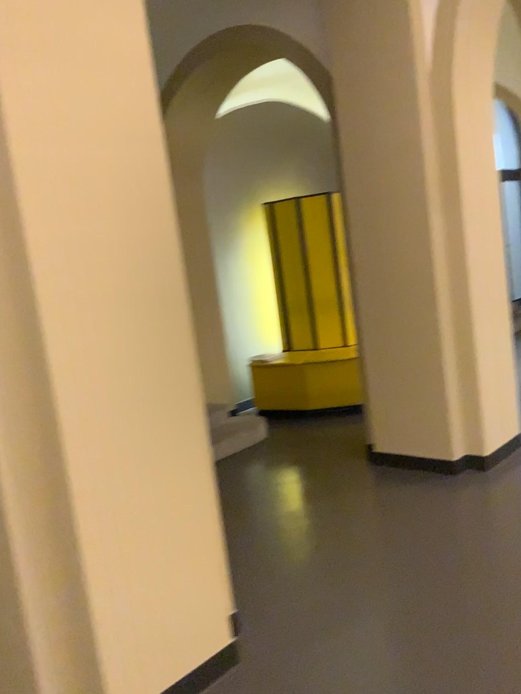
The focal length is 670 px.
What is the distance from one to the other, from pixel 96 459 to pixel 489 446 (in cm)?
278

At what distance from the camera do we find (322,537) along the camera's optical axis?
3.36 m

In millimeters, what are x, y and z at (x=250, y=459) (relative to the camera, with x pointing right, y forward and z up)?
(-74, 4878, -817)

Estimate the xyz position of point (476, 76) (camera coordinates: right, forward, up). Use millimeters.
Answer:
(1213, 3769, 1520)

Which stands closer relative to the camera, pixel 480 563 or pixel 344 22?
pixel 480 563

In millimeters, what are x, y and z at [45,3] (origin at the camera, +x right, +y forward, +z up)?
(-606, 1877, 970)

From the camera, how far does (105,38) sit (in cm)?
203

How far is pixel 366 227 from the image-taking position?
13.4 ft

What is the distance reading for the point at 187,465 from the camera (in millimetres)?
2264

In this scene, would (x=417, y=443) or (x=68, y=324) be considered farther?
(x=417, y=443)

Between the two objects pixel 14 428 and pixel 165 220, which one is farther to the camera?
pixel 165 220

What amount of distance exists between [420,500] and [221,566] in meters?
1.64

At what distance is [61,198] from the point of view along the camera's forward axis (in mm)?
1919

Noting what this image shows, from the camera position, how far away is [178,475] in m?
2.23

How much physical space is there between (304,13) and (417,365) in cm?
240

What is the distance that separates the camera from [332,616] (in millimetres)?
2640

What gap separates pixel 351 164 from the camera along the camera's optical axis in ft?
13.4

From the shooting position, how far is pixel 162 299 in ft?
7.20

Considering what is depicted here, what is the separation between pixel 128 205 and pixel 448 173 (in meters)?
2.33

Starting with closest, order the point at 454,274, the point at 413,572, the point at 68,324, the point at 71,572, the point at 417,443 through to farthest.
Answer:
the point at 68,324, the point at 71,572, the point at 413,572, the point at 454,274, the point at 417,443

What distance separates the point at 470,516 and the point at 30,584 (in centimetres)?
222

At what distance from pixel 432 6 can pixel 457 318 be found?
5.63 feet

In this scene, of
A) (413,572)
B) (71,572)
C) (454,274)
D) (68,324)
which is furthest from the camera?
(454,274)
